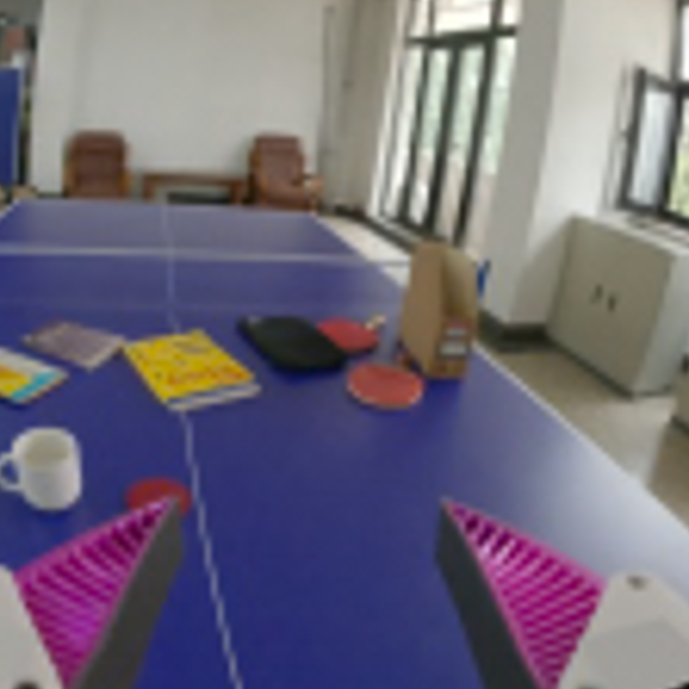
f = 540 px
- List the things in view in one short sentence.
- In view are a blue table, a white mug, some books or magazines, red round items, a black case-like item, a brown cardboard holder, armchairs and a cabinet.
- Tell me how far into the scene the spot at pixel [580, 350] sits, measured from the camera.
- approx. 344.0 centimeters
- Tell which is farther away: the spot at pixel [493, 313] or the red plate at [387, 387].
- the spot at pixel [493, 313]
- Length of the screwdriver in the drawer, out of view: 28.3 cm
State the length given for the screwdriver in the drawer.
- 28.3 cm
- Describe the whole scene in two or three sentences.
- The view looks along a blue ping-pong table in a bright room with white walls and large windows. Various items are spread over the near part of the table, and a gripper's pink fingers reach in from the bottom of the photo. Two brown armchairs stand against the far wall, and a pale cabinet is on the right.
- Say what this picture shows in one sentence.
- A gripper with two pink, ribbed fingers is held over a blue ping-pong table that has a mug, books and other items on it.
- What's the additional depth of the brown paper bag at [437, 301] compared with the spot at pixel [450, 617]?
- approx. 58.2 centimeters
